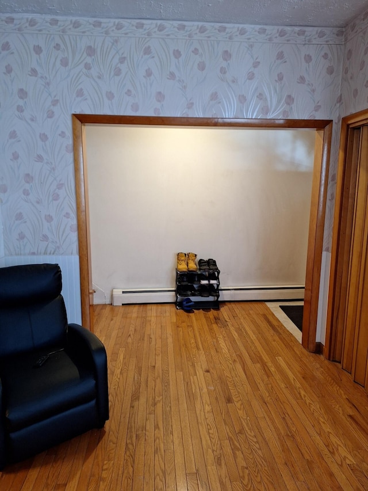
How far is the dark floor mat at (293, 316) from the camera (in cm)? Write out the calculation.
Edge pixels: (301, 305), (301, 331)
True size across the view ≈ 30.3 cm
Size in the image = 331 - 305 = 26 px
Focal length ≈ 350 px
Depth = focal length × true size / size in the image = 350 × 30.3 / 26 = 407.9 cm
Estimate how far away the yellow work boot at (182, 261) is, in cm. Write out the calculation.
Edge pixels: (182, 252), (181, 271)
True size across the view ≈ 22.5 cm
Size in the image = √((182 - 181)² + (271 - 252)²) = 19 px
Depth = focal length × true size / size in the image = 350 × 22.5 / 19 = 414.5 cm
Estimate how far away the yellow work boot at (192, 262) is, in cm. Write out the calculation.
Edge pixels: (191, 252), (192, 271)
True size across the view ≈ 22.2 cm
Size in the image = √((192 - 191)² + (271 - 252)²) = 19 px
Depth = focal length × true size / size in the image = 350 × 22.2 / 19 = 408.9 cm
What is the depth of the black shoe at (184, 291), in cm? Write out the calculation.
Edge pixels: (176, 290), (194, 290)
True size across the view ≈ 21.9 cm
Size in the image = 194 - 176 = 18 px
Depth = focal length × true size / size in the image = 350 × 21.9 / 18 = 425.8 cm
